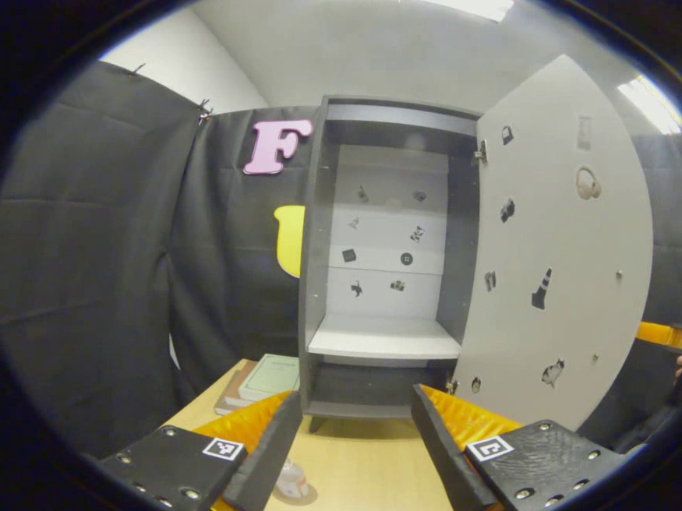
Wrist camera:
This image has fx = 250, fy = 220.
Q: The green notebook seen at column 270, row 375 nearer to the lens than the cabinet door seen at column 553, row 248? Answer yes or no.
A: No
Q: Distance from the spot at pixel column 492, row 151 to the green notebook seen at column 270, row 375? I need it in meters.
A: 0.920 meters
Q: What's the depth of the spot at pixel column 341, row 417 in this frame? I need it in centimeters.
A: 49.7 centimeters
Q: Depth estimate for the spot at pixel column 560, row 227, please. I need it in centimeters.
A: 22.0 centimeters
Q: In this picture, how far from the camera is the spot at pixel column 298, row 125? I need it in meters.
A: 0.993 meters
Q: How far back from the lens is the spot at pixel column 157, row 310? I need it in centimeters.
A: 81.4 centimeters
